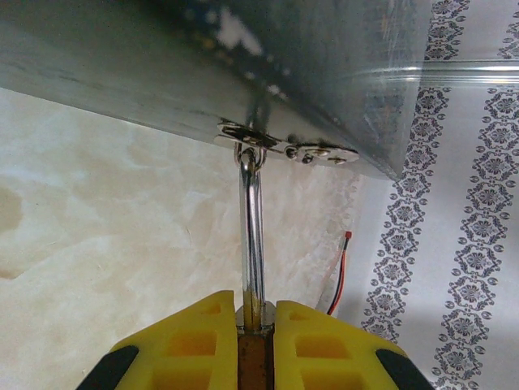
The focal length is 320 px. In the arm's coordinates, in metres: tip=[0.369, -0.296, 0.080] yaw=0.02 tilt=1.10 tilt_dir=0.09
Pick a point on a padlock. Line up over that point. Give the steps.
Padlock: pixel (252, 351)
Where the gripper would land: (109, 258)
Offset right in the picture ≈ -0.018 m (measured parallel to the ground, though from here the point appears right of the landing spot)
Offset up in the picture ≈ 0.007 m (measured parallel to the ground, though from here the point appears below the landing spot)
Picture right, in the arm's axes = (cos(yaw), sin(yaw)) = (cos(0.02), sin(0.02)) = (1.000, 0.020)
Picture up, in the arm's axes = (-sin(yaw), cos(yaw)) = (-0.020, 1.000)
Move = offset right × picture right + offset up × picture up = -0.018 × (1.000, 0.020) + 0.007 × (-0.020, 1.000) = (-0.018, 0.007) m
Goal = tip + move = (0.369, -0.296) + (-0.018, 0.007) = (0.351, -0.289) m
Distance to move = √((-0.018)² + 0.007²) = 0.019 m
Lined up already (within 0.02 m)? 0.019 < 0.02, so yes
